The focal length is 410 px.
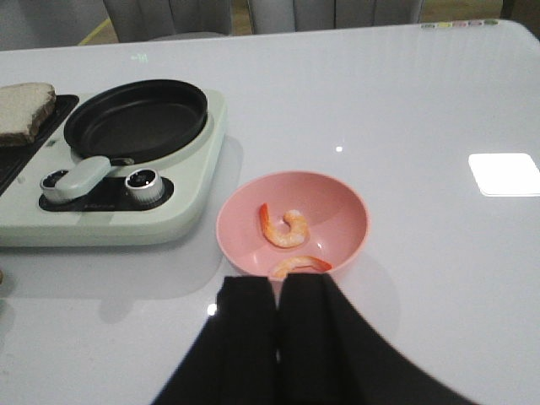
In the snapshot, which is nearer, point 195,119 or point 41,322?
point 41,322

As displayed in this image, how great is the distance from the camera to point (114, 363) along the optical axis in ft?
1.111

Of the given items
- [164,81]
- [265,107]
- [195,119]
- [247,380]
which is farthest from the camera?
[265,107]

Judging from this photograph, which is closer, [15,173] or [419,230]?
[419,230]

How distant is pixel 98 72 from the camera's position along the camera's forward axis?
0.764 m

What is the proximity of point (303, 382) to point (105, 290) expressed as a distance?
36.0 centimetres

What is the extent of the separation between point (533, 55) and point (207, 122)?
0.533 metres

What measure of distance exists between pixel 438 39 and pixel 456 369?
60.2cm

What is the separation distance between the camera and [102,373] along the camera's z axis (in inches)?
13.13

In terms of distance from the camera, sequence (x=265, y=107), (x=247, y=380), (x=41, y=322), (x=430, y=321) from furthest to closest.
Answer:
(x=265, y=107)
(x=41, y=322)
(x=430, y=321)
(x=247, y=380)

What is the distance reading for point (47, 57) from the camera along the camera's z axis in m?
0.843

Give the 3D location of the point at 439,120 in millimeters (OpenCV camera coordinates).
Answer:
(225, -95, 548)

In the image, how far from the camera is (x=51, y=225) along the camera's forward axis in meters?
0.383

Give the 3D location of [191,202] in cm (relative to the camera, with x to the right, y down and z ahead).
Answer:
(-7.1, 0.9, 38.7)

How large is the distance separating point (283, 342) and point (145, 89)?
504 mm

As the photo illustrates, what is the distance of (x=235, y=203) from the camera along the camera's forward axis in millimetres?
386

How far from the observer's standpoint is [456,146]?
50.4 cm

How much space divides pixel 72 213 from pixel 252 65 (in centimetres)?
44.3

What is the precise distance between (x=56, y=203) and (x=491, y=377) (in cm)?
39.5

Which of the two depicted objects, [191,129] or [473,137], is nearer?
[191,129]

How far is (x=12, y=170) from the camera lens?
455 millimetres

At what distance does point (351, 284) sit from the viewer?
14.58 inches

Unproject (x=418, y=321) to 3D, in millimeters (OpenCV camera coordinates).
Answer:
(123, 104, 339)
